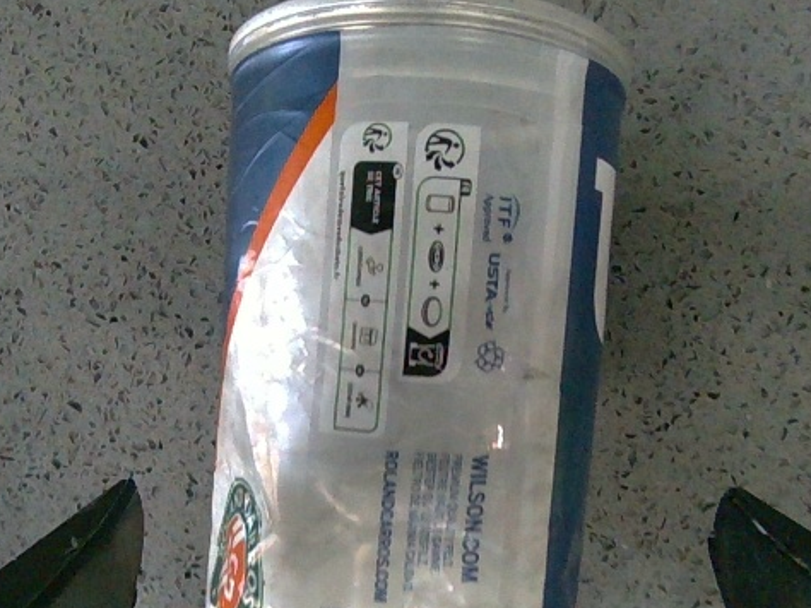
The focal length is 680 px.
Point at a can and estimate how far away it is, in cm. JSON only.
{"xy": [426, 129], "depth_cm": 9.5}
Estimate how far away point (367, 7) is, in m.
0.097
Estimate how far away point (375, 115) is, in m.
0.096
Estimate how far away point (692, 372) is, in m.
0.158
